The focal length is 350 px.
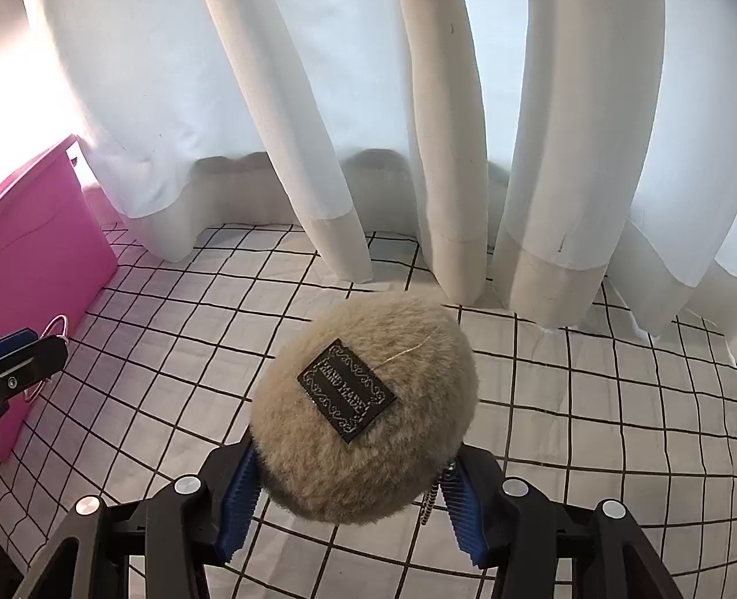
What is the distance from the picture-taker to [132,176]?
28.1 centimetres

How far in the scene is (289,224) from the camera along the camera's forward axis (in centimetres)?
37.9

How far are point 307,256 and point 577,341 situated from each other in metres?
0.255

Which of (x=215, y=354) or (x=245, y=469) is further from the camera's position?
(x=215, y=354)

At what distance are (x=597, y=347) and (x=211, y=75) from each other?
1.386ft

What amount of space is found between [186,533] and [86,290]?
0.395m

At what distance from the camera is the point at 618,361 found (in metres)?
0.233

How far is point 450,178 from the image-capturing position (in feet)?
0.655

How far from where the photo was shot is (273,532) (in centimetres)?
17.4

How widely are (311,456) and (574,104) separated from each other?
0.191m

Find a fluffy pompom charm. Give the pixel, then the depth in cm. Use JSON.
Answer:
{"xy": [363, 405], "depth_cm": 8.2}

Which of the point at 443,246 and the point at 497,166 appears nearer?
the point at 443,246

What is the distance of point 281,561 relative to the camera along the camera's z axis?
162 millimetres

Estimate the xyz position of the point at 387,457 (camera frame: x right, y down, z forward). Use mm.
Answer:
(5, 37, 77)

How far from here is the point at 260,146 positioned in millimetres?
315

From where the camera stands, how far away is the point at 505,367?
24.1 cm

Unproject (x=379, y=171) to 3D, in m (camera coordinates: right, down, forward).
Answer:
(0.011, -0.117, 0.307)

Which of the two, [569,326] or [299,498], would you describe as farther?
[569,326]
